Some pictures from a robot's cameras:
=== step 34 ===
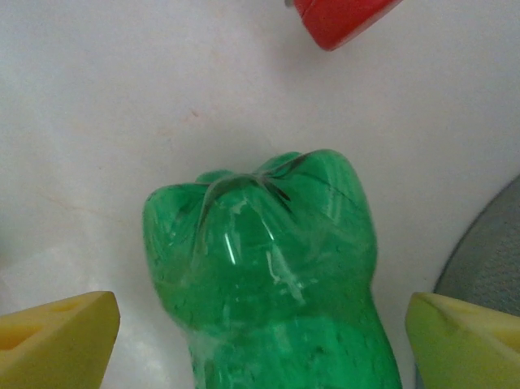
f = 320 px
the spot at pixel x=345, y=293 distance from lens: 3 inches
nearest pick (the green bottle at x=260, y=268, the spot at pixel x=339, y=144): the green bottle at x=260, y=268
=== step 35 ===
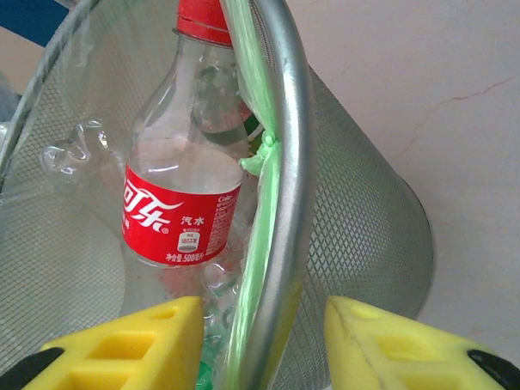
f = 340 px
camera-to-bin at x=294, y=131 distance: 3 inches
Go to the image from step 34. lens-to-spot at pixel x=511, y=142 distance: 5 inches
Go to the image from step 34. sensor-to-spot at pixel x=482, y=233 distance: 5 inches
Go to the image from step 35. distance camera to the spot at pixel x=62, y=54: 9 inches
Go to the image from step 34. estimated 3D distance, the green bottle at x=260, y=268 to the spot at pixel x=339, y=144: 3 inches
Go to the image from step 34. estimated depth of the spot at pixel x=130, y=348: 5 inches
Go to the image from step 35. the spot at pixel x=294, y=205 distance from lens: 3 inches
